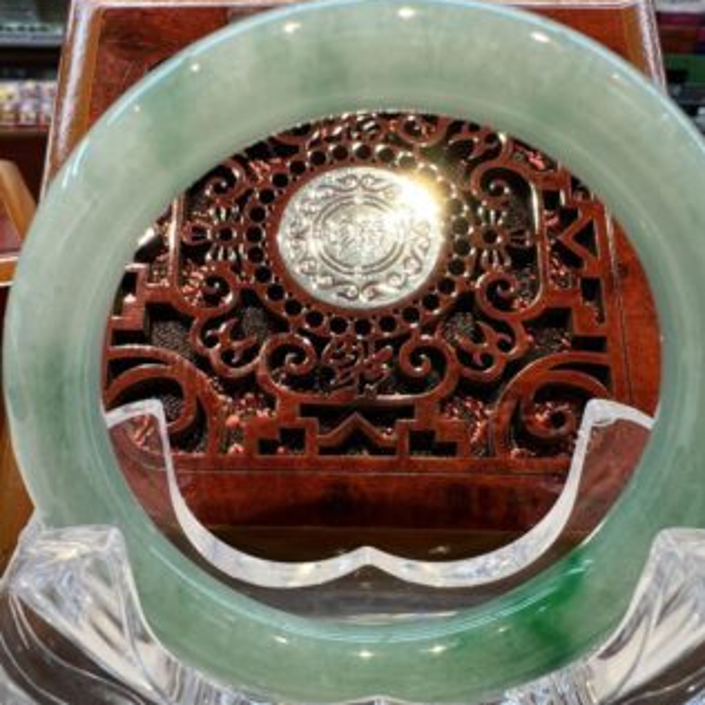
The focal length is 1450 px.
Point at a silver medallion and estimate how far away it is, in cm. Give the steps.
Position in the image: (360, 235)
Opposite edges: (277, 242), (440, 230)
Span in pixels = sqrt((440 - 277)^2 + (242 - 230)^2) = 163 px
Physical span: about 3.1 cm
Distance from the camera = focal length * physical span / span in pixels = 1450 * 3.1 / 163 = 27.6 cm
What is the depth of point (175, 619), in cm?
21.1
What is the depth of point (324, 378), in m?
0.274
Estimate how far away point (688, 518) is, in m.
0.208
